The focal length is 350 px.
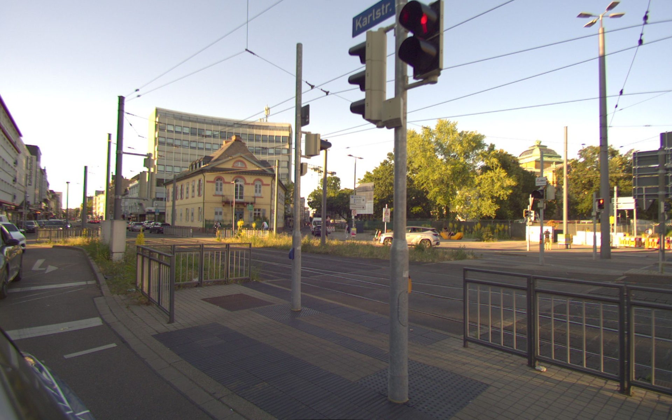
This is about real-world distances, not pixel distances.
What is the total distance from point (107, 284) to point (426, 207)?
6715 cm

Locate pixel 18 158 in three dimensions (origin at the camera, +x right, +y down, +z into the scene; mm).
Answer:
(-54852, -8609, 61279)

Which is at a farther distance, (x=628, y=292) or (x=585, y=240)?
(x=585, y=240)

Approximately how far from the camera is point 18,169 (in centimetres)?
6151

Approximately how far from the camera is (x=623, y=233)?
34.9m

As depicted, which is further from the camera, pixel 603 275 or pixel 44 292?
pixel 603 275

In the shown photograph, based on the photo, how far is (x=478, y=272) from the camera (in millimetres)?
11957

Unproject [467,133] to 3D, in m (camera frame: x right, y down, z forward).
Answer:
(25.09, -13.37, 64.10)

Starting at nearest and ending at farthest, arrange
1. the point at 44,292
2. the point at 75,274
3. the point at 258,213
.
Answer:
1. the point at 44,292
2. the point at 75,274
3. the point at 258,213

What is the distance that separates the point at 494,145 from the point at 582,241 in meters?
38.5

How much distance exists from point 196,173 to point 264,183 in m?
10.2

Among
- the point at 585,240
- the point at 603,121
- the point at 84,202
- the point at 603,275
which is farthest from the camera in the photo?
the point at 585,240

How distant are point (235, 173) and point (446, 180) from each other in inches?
1424

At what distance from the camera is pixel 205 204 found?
5027cm

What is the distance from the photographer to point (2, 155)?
47.4 metres

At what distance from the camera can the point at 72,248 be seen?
1825cm

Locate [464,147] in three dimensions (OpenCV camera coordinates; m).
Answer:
(24.01, -10.59, 62.46)

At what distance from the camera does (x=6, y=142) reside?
49371mm

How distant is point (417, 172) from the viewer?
70.9 metres

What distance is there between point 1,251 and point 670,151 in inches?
1140

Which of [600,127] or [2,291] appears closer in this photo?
[2,291]

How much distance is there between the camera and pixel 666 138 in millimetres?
19828

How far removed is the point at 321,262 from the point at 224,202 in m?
39.8
